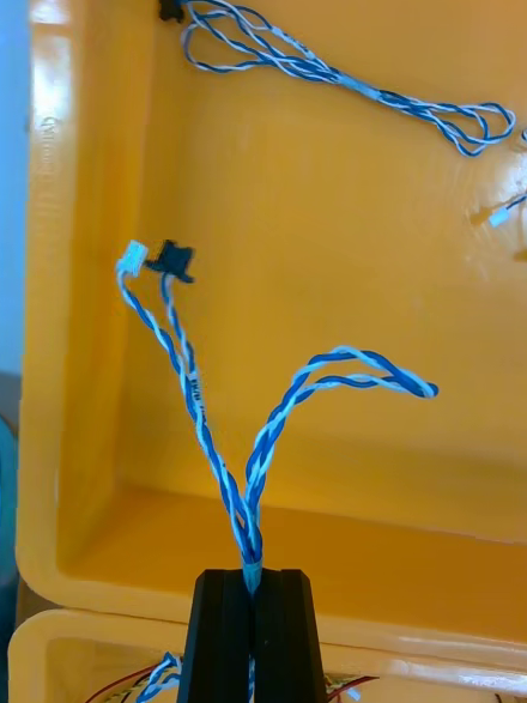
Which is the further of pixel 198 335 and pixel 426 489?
pixel 426 489

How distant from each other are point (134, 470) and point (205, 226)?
0.436 ft

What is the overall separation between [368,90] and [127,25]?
3.84 inches

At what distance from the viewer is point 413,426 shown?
0.803 ft

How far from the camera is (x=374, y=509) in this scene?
0.851 feet

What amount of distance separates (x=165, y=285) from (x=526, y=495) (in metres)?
0.22

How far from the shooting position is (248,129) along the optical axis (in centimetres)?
20.3

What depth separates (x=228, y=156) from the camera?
0.21 m

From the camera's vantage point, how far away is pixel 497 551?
0.856 feet

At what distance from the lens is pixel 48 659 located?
0.21m

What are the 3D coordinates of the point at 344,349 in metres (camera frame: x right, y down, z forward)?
(0.039, -0.001, 0.230)

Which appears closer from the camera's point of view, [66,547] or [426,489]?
[66,547]

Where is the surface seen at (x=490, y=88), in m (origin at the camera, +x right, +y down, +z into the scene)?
(0.095, -0.111, 0.199)

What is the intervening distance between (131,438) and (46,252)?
0.396 feet

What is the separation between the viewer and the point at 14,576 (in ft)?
0.79

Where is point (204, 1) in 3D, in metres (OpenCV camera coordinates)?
(-0.024, -0.140, 0.188)

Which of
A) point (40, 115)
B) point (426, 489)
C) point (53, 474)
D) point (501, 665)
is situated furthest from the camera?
point (426, 489)

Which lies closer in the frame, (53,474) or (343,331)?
(53,474)

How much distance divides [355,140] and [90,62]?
0.11m

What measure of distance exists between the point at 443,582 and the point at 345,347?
4.93 inches

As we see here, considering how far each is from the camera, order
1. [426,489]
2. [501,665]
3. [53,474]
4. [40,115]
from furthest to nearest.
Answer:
[426,489]
[501,665]
[53,474]
[40,115]

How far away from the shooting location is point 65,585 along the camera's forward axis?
0.20m

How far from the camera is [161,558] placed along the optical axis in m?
0.21
